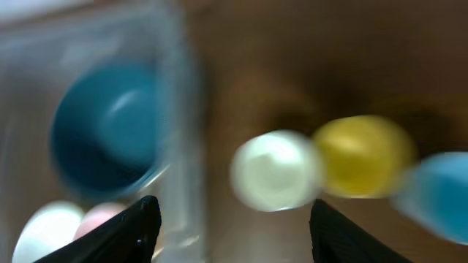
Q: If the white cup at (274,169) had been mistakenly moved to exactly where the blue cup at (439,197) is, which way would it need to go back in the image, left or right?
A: Left
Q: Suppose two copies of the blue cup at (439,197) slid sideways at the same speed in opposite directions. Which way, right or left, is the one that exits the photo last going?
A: Left
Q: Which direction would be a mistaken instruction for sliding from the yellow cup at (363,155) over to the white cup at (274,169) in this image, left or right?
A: Right
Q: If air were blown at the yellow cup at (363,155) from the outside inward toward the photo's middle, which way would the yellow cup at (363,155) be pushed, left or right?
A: Left
